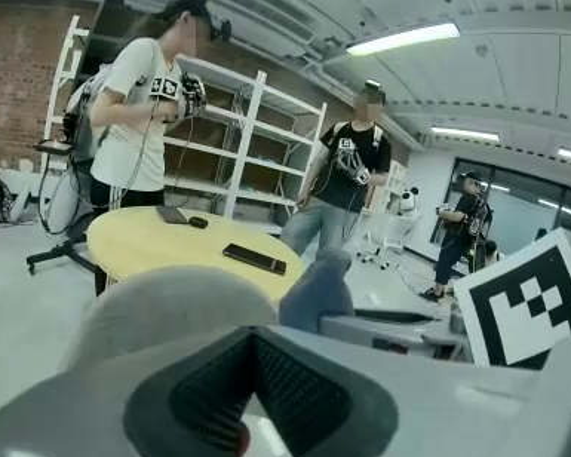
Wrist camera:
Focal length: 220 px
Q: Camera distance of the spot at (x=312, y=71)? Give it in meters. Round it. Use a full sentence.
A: The spot at (x=312, y=71) has a depth from the camera of 2.65 meters.
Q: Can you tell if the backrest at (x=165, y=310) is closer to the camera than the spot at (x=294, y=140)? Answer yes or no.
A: Yes
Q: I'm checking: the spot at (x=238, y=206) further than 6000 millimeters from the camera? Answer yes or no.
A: No
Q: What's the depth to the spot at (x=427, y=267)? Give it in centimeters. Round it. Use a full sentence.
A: The depth of the spot at (x=427, y=267) is 396 centimeters.
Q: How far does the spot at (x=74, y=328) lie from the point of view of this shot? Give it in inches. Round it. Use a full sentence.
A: The z-distance from the camera to the spot at (x=74, y=328) is 29 inches.
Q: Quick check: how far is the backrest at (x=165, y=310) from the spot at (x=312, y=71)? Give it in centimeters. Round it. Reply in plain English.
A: Straight-line distance, the backrest at (x=165, y=310) to the spot at (x=312, y=71): 331 centimeters.
